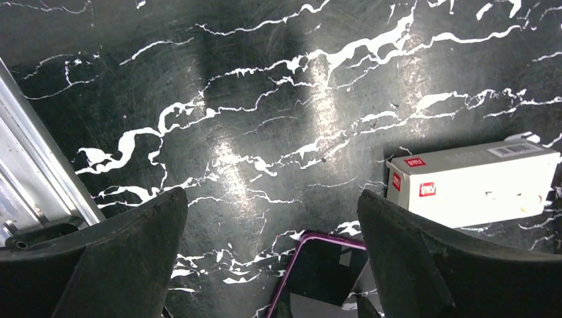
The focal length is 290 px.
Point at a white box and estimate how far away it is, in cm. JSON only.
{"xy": [474, 185], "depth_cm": 20.9}
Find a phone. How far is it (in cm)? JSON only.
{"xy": [327, 281], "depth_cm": 28.7}
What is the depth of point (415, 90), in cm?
21.1
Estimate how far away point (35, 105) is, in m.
0.202
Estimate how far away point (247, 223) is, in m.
0.253
